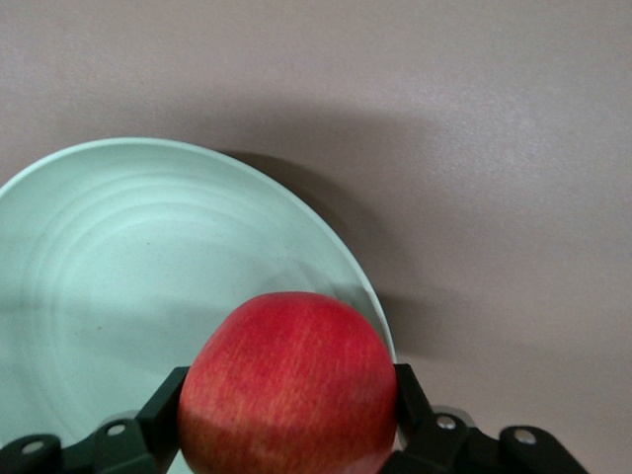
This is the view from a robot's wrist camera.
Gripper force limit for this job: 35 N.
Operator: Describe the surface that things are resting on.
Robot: It is a plain, smooth, greyish-brown surface.
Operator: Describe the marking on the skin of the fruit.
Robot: Fine yellowish streaks and speckles
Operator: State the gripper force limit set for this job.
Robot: 35 N
Operator: Of the pale green plate at x=118, y=276 and the point at x=355, y=456, which lies nearer to the camera? Reply in plain English.
Robot: The point at x=355, y=456 sits closer.
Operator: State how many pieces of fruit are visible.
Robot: One
